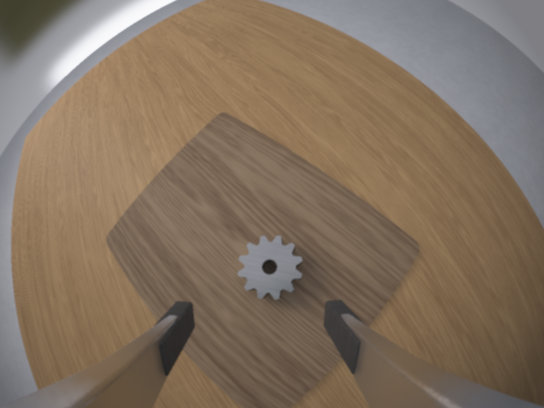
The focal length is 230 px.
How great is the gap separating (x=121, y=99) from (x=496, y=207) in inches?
24.24

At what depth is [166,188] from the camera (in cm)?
25.0

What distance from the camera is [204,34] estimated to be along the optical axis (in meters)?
0.40

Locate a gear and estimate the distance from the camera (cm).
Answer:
(259, 261), 18.8 cm

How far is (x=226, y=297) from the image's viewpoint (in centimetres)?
19.7

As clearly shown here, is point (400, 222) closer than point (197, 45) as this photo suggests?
Yes

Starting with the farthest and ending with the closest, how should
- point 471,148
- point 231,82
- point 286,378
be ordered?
point 231,82
point 471,148
point 286,378

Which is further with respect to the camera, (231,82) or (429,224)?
(231,82)

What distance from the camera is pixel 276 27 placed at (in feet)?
1.19

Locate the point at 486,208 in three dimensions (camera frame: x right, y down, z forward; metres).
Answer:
(0.251, 0.002, 0.190)

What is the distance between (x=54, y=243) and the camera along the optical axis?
0.25 m

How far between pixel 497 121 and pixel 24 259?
234.5cm

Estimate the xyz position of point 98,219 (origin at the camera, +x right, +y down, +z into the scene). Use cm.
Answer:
(-23.5, 1.9, 25.3)

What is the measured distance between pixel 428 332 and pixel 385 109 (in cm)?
25.6

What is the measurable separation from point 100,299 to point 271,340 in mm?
212

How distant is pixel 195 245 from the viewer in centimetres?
21.9

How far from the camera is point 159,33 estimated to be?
1.489 feet

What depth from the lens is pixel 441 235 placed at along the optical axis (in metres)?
0.19
